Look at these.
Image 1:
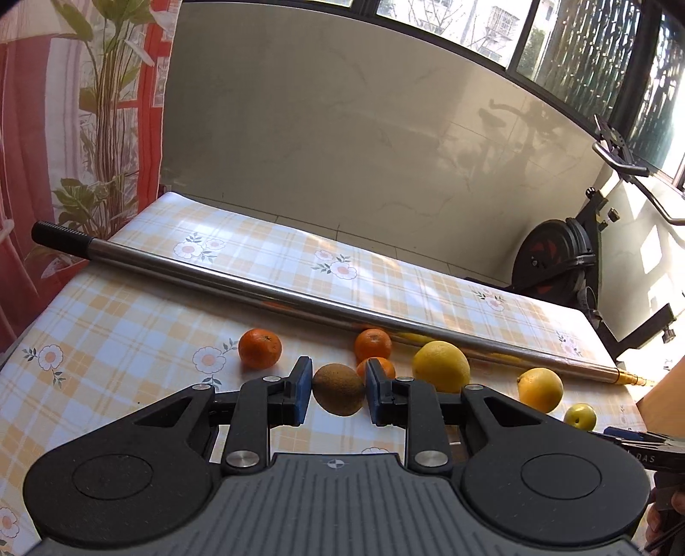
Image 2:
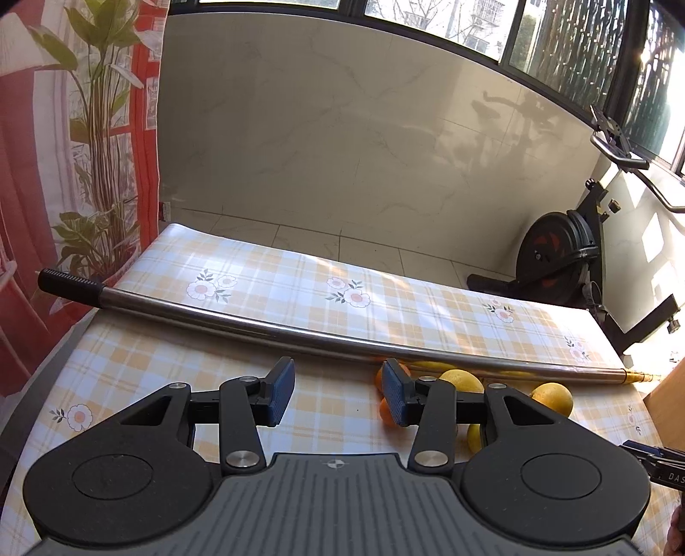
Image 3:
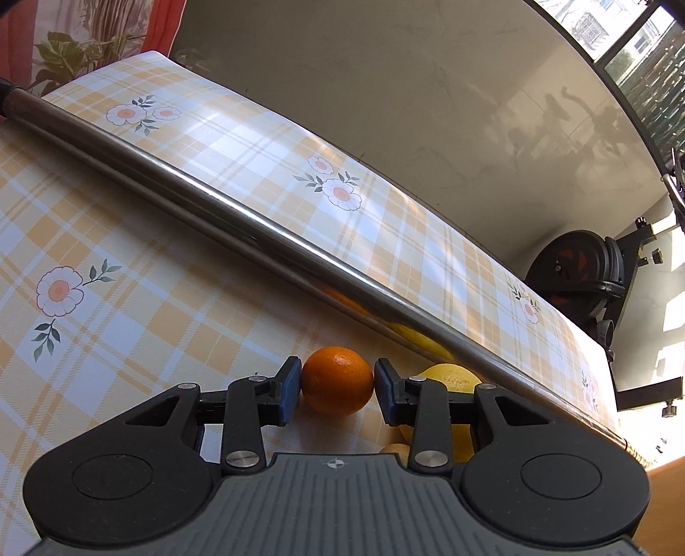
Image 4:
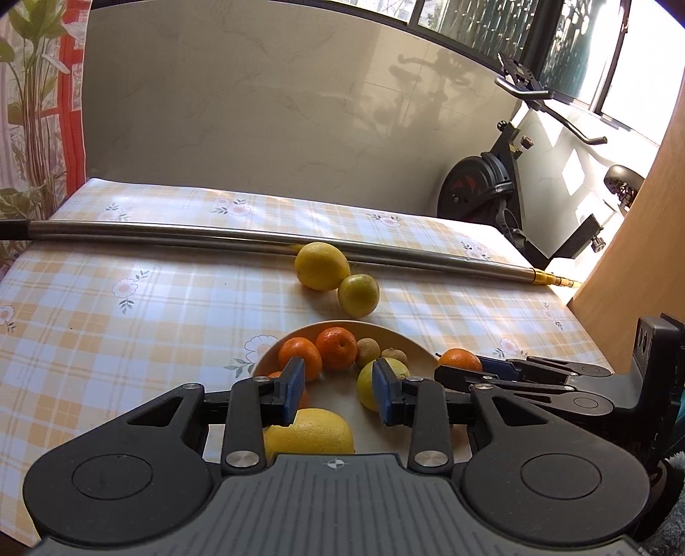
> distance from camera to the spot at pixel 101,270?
around 30.8 cm
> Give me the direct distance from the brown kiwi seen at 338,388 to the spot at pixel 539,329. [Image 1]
around 50.1 cm
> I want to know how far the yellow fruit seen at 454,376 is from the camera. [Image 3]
around 16.3 cm
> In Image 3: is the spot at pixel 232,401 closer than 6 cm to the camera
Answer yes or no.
no
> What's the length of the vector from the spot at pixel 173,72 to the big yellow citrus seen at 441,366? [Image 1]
around 158.3 cm
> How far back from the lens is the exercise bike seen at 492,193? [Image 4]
around 115.5 cm
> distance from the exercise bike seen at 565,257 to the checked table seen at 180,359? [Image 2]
around 134.9 cm
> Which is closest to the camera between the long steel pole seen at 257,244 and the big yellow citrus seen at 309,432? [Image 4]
the big yellow citrus
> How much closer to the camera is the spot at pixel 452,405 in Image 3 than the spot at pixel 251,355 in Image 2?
24.4 cm
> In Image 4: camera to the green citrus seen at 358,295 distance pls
around 33.4 cm
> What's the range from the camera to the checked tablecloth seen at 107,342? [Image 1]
around 24.9 cm
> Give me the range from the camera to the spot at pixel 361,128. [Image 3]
around 119.1 cm
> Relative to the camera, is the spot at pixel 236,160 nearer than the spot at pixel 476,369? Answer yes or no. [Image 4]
no
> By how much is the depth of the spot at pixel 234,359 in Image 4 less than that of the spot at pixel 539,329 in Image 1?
20.3 cm
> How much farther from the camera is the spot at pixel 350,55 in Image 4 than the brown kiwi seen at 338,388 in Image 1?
100.1 cm
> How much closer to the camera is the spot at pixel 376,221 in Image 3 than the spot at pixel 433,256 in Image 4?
17.9 cm
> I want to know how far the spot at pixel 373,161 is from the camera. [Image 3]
around 128.2 cm
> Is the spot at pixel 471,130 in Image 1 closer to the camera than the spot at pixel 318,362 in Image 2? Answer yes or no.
no
